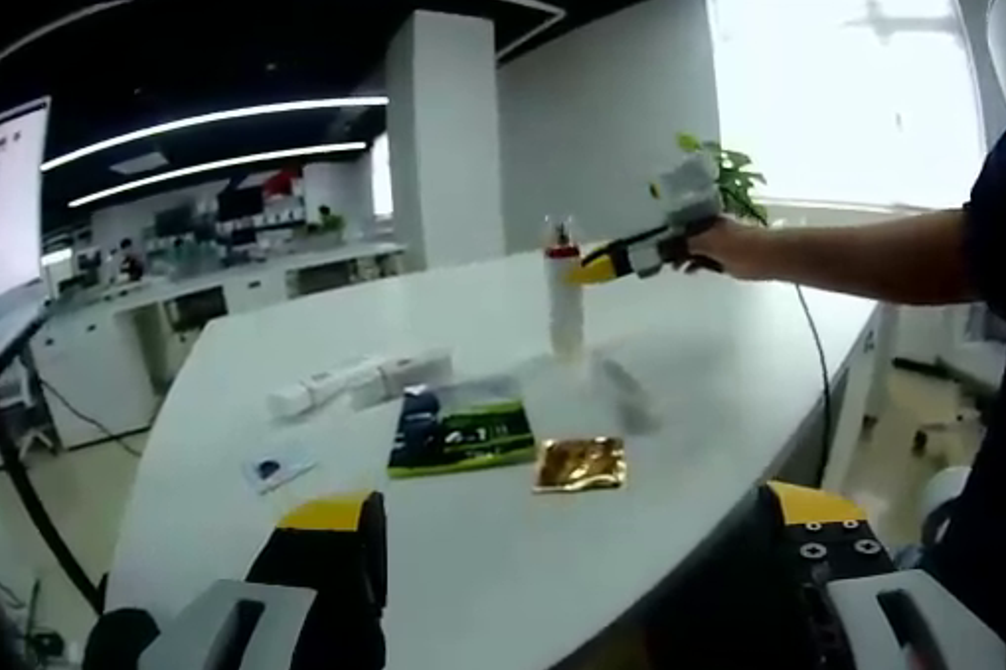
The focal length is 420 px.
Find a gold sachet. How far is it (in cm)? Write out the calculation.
Position in the image: (570, 465)
Opposite edges: (536, 468), (625, 461)
Size in pixels = sqrt((625 - 536)^2 + (468 - 461)^2) = 89 px
Actual size: about 6.4 cm
Depth = focal length * actual size / size in pixels = 420 * 6.4 / 89 = 30.2 cm
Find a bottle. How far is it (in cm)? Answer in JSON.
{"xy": [560, 244], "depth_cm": 48.0}
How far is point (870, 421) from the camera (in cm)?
149.9
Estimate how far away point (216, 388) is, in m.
0.425
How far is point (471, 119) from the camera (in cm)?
289.4
